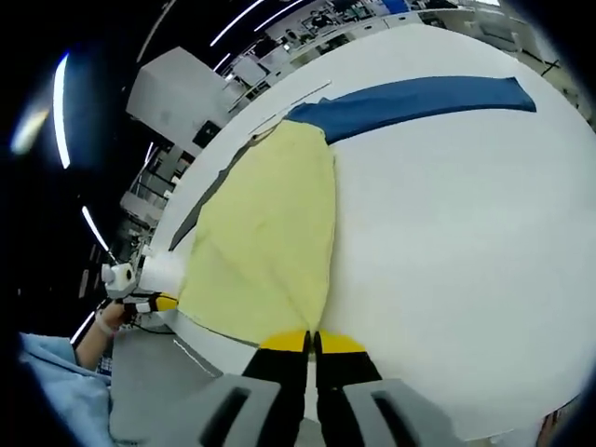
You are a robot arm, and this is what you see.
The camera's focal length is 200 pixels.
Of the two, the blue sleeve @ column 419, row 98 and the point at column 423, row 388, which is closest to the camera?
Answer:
point at column 423, row 388
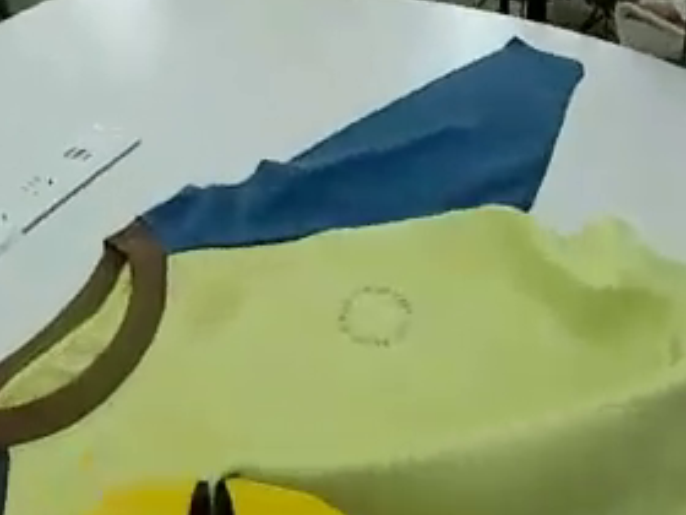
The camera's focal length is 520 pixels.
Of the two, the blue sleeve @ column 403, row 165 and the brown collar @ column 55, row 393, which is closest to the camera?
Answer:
brown collar
